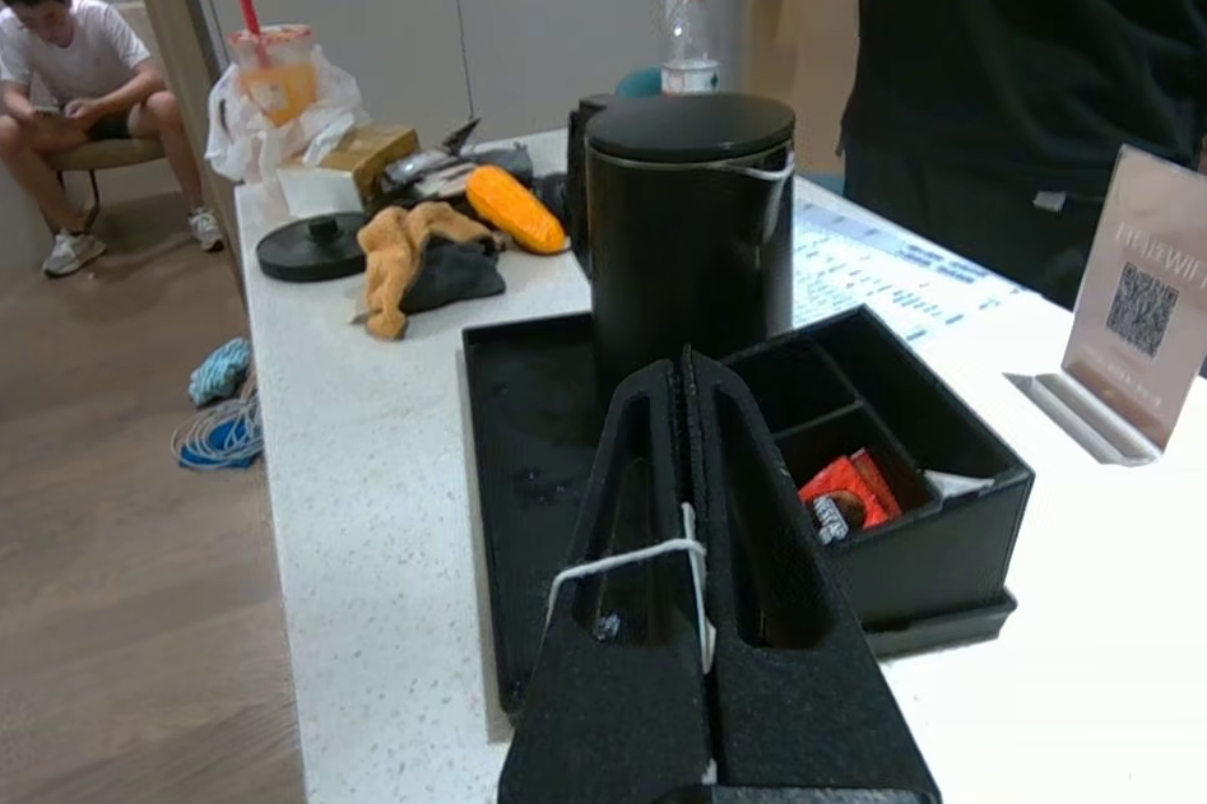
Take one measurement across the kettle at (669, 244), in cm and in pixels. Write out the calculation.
Real span ~ 11.7 cm
Endpoints: (589, 246), (791, 243)
Span in pixels = sqrt((791 - 589)**2 + (246 - 243)**2) = 202 px
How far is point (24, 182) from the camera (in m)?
2.955
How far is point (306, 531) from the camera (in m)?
0.494
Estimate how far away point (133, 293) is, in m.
2.930
